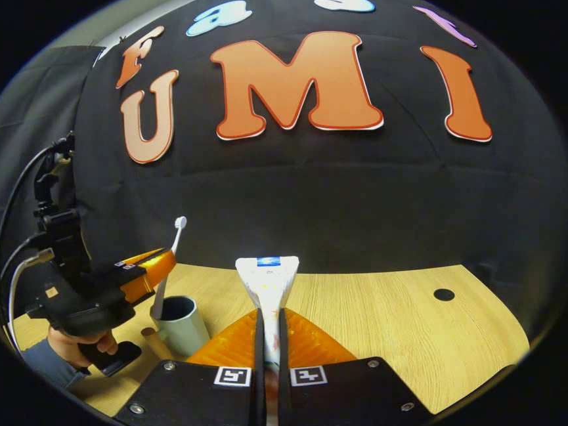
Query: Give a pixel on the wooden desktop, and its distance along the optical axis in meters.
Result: (391,326), 0.269 meters
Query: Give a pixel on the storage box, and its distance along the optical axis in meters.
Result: Not in frame.
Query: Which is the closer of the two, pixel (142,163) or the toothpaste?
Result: The toothpaste.
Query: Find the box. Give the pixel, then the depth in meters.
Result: Box not found.
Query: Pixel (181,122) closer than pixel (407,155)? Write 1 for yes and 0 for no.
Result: 0
